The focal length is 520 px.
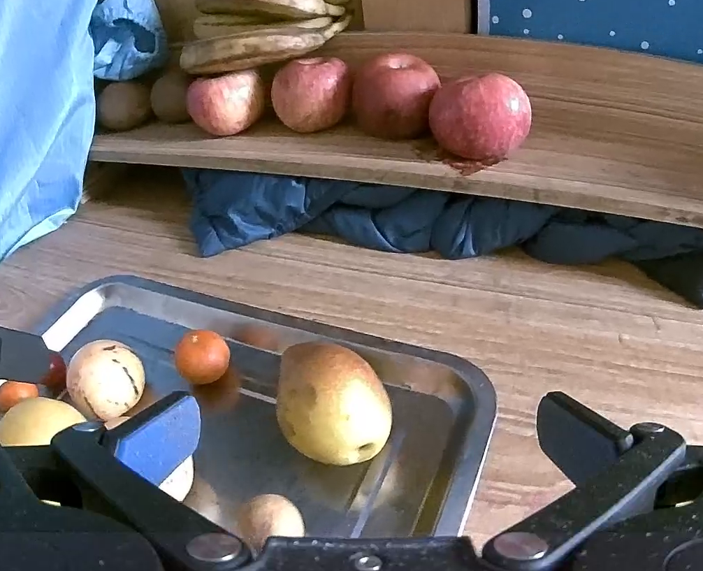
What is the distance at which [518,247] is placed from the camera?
1.245ft

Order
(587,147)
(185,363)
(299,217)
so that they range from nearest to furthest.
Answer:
(185,363) → (587,147) → (299,217)

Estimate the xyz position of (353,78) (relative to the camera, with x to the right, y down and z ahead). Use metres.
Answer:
(0.001, -0.163, 0.391)

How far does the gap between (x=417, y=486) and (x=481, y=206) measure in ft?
0.656

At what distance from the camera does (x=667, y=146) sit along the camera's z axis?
0.345 meters

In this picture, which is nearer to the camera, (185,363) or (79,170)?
(185,363)

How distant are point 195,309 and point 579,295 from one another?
0.258 m

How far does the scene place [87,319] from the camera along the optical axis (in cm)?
35.5

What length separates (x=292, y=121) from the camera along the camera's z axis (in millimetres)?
397

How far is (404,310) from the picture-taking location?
0.339 metres

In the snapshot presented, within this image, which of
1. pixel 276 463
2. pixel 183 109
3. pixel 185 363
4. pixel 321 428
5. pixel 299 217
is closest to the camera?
pixel 321 428

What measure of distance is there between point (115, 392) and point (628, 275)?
1.137 feet

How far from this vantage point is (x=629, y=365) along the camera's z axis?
27.7 cm

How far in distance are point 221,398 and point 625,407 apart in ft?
0.750

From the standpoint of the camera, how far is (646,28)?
320mm

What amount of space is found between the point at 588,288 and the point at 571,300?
2.0cm

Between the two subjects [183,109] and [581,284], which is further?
[183,109]

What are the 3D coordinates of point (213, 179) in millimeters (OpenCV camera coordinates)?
(-116, -88, 422)

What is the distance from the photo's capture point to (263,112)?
0.443 metres

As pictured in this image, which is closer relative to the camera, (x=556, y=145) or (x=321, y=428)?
(x=321, y=428)

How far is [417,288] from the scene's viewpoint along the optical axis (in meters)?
0.355

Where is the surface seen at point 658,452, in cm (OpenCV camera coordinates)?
(5.3, 2.9, 7.6)

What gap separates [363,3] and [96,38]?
0.270 meters
